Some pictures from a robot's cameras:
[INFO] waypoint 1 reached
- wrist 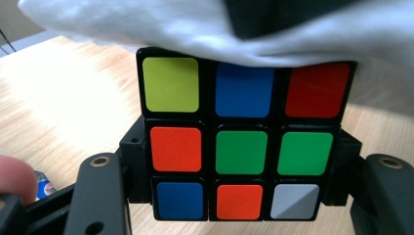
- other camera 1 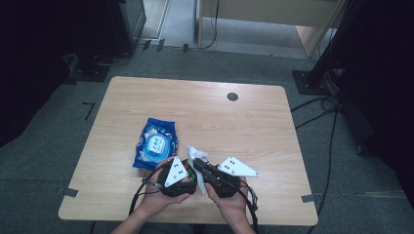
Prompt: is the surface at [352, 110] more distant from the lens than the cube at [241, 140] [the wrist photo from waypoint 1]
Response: Yep

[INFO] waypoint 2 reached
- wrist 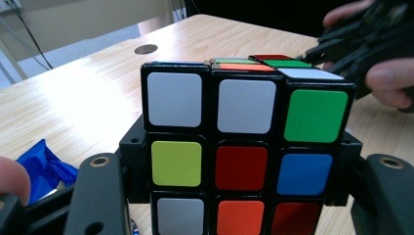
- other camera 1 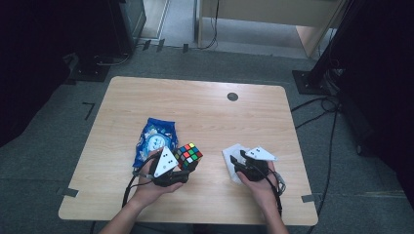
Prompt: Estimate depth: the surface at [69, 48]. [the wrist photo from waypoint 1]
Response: Around 379 mm

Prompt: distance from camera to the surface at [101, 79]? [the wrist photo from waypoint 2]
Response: Around 365 mm

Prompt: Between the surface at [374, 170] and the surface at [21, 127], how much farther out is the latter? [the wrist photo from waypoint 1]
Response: Around 181 mm

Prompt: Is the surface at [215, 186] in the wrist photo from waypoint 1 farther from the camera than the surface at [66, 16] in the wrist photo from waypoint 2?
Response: Nope

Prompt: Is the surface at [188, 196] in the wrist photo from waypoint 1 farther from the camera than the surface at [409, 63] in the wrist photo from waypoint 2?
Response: Nope

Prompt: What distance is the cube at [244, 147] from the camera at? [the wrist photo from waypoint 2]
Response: Around 68 mm

